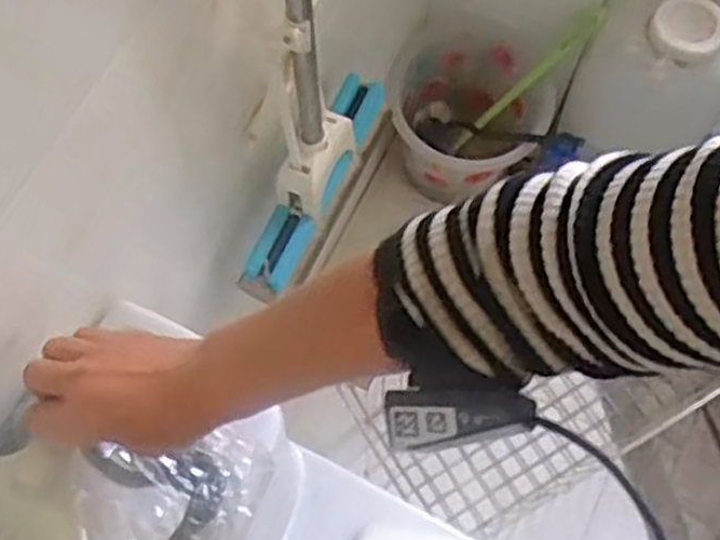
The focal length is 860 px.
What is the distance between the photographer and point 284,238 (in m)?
0.915

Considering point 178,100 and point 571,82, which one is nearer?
point 178,100

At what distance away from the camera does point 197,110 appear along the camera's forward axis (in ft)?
2.575

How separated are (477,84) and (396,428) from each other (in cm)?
107.7

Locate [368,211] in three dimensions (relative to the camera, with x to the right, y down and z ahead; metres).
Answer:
(0.015, -0.100, 1.461)

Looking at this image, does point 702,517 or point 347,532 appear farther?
point 702,517

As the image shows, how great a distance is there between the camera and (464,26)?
1.410 metres

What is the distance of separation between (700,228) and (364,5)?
1.223 meters

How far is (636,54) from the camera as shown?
1197 millimetres

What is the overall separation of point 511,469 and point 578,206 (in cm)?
109.8

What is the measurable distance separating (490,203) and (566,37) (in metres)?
0.963

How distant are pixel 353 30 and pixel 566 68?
1.267 feet

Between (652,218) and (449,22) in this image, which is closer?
(652,218)

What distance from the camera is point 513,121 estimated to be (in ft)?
4.553

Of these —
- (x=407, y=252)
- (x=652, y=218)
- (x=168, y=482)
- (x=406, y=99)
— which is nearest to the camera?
(x=652, y=218)

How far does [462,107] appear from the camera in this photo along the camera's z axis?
4.709 feet

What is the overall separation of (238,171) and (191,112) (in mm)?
96

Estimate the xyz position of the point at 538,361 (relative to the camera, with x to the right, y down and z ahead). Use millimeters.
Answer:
(82, 42, 398)

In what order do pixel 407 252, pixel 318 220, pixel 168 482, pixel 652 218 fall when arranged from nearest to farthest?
pixel 652 218 → pixel 407 252 → pixel 168 482 → pixel 318 220

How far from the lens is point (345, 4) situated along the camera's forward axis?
1.439m

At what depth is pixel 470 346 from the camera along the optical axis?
0.398 m

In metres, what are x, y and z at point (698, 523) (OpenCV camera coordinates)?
(0.506, 0.378, 1.302)

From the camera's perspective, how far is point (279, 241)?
35.89 inches
